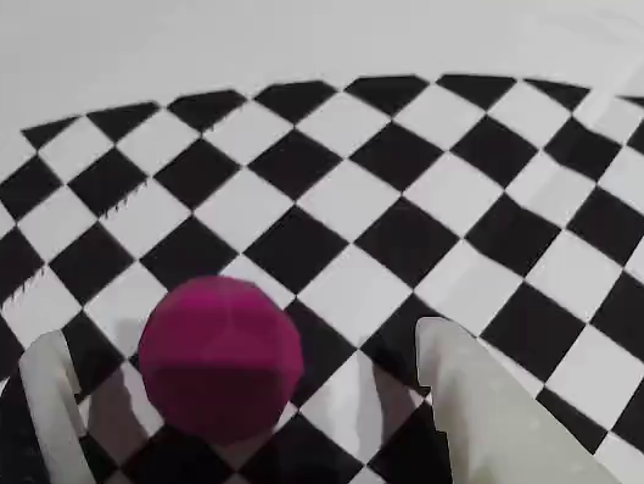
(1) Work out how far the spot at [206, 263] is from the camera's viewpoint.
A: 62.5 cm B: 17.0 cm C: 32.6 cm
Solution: B: 17.0 cm
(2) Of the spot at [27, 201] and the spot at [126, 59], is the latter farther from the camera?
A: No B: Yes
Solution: B: Yes
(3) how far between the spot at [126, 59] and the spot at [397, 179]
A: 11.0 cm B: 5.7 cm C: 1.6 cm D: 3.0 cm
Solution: A: 11.0 cm
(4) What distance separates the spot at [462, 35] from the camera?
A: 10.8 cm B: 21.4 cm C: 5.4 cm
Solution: B: 21.4 cm
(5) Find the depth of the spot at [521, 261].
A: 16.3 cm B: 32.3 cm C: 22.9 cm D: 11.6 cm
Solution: A: 16.3 cm
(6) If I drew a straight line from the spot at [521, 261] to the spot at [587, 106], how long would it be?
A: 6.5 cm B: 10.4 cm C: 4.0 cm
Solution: A: 6.5 cm
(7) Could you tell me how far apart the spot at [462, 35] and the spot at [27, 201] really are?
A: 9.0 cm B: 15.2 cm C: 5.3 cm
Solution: B: 15.2 cm
